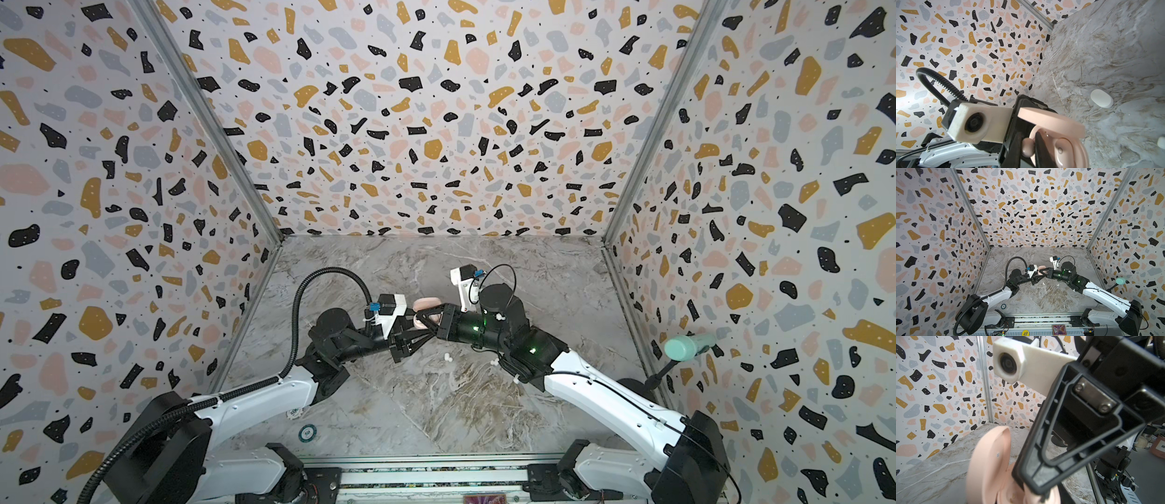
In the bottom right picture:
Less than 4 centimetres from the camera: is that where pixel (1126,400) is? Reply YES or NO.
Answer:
NO
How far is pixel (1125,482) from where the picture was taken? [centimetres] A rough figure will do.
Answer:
around 38 centimetres
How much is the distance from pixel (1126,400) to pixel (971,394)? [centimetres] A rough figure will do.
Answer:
around 75 centimetres
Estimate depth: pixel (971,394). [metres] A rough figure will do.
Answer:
around 0.64 metres
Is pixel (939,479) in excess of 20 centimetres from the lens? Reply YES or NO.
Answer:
YES
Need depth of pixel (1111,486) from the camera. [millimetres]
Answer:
around 344 millimetres
